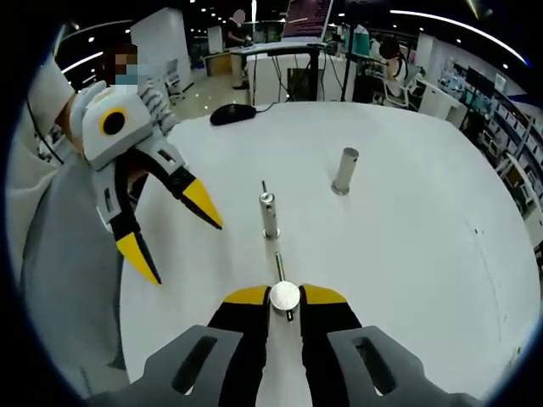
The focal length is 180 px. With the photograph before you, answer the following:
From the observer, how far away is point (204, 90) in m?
3.053

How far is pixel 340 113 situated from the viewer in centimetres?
40.4

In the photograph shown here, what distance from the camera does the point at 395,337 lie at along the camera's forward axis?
121 mm

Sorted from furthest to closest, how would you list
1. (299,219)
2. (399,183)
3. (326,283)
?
(399,183) → (299,219) → (326,283)

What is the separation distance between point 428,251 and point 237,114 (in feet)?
1.474

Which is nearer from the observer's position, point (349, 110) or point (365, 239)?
point (365, 239)

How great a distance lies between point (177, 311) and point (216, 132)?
0.345m

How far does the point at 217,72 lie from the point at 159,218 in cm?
532.5

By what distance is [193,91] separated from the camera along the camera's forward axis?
10.210 feet

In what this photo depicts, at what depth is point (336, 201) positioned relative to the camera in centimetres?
23.0

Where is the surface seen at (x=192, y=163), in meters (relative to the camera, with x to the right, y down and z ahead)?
(-0.158, -0.079, 0.289)

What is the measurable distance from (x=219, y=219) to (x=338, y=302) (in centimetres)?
11.6

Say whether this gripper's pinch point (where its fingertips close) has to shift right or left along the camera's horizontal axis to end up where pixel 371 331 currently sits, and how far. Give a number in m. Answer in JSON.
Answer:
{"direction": "right", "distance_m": 0.030}

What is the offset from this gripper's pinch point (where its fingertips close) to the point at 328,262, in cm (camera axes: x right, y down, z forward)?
(4.8, -0.2, 5.5)

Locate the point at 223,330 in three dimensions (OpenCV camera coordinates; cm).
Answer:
(-2.2, 4.8, 5.5)

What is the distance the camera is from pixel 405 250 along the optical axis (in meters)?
0.181

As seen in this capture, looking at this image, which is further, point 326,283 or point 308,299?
point 326,283

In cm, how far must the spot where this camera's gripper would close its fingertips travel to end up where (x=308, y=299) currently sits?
4.4

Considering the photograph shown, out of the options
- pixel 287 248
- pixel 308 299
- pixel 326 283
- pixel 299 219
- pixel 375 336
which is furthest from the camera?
pixel 299 219

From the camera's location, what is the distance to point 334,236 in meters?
0.199

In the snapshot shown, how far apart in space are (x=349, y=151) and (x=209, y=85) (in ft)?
15.007

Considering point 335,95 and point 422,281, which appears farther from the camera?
point 335,95

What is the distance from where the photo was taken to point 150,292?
155 mm

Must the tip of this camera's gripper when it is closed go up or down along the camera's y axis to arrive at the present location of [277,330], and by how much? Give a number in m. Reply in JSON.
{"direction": "down", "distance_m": 0.054}

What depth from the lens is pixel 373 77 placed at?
1.503m

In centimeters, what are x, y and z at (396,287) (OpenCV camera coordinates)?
(13.0, 9.1, 15.5)

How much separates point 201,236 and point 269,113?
0.338 metres
